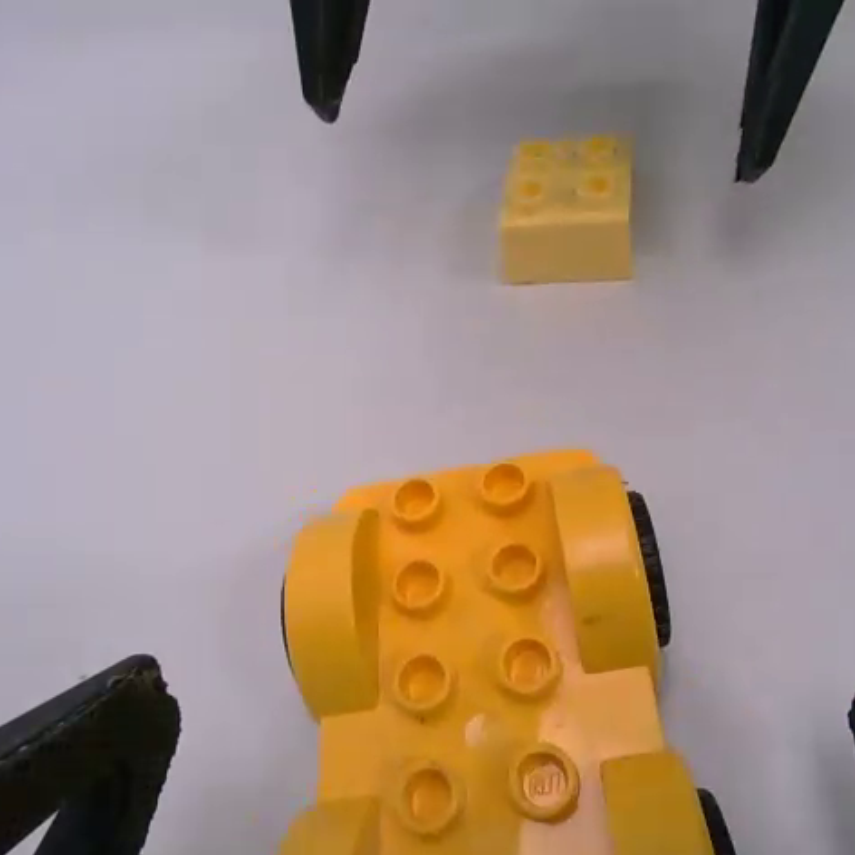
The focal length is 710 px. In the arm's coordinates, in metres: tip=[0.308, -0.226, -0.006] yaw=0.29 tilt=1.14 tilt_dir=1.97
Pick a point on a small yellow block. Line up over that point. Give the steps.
Small yellow block: pixel (566, 218)
Going straight down, the gripper lands at: (526, 722)
Gap right in the picture ≈ 0.014 m
Gap up in the picture ≈ 0.116 m
Picture right, in the arm's axes = (cos(yaw), sin(yaw)) = (cos(0.29), sin(0.29)) = (0.958, 0.286)
Picture up, in the arm's axes = (-sin(yaw), cos(yaw)) = (-0.286, 0.958)
Move = gap right * picture right + gap up * picture up = 0.014 * (0.958, 0.286) + 0.116 * (-0.286, 0.958) = (-0.020, 0.115) m
Goal = tip + move = (0.308, -0.226) + (-0.020, 0.115) = (0.288, -0.111) m
Length of the move = sqrt((-0.020)^2 + 0.115^2) = 0.117 m
Lined up before moving (within 0.02 m)? 0.117 >= 0.02, so no
